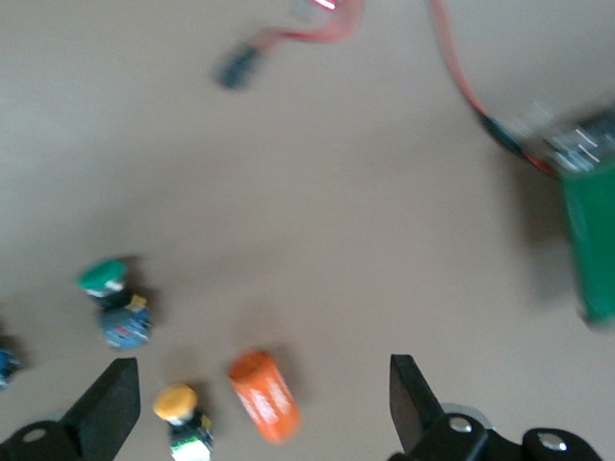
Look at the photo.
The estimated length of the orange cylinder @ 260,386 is 9 centimeters.
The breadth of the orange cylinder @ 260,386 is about 4 centimeters.
